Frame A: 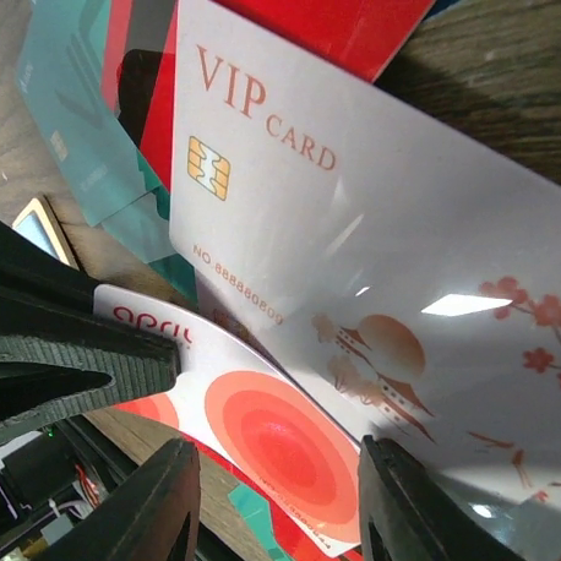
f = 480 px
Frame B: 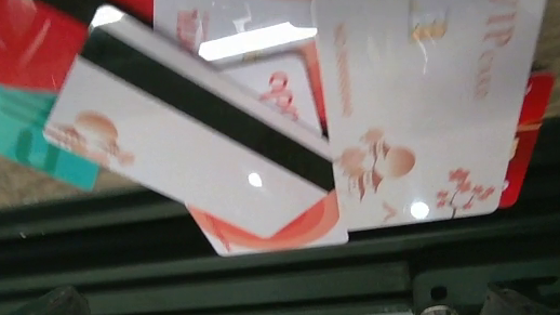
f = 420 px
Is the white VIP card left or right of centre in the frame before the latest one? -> right
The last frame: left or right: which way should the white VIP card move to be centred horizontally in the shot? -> left
